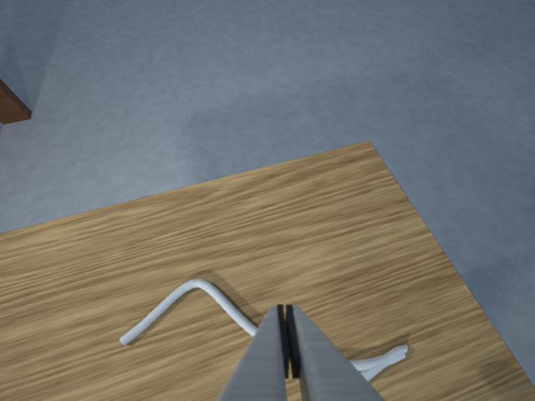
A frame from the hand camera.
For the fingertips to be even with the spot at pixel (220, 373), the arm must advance 6.6cm.
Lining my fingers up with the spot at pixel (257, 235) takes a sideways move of 1.2cm left.
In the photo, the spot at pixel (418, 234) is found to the right of the gripper.
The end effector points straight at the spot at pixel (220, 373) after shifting 3.9cm left and 10.1cm down.
